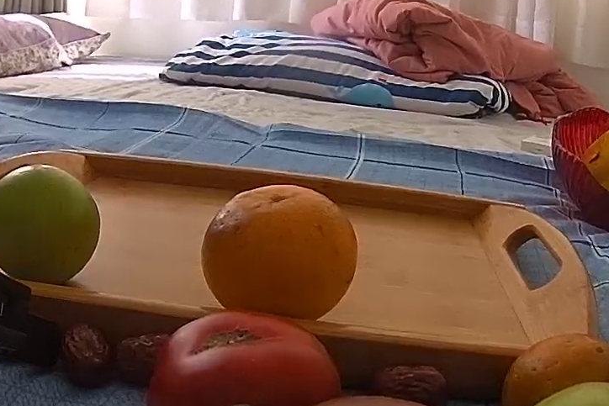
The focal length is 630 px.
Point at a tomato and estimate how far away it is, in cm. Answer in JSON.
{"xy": [223, 361], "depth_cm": 19.6}
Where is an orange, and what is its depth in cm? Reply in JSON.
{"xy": [279, 250], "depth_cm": 25.1}
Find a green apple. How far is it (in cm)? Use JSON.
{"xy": [41, 220], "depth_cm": 25.5}
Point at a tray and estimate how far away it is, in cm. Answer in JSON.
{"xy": [443, 296], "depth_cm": 34.0}
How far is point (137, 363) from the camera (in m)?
0.227
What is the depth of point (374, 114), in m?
1.086
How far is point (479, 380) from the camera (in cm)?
24.7
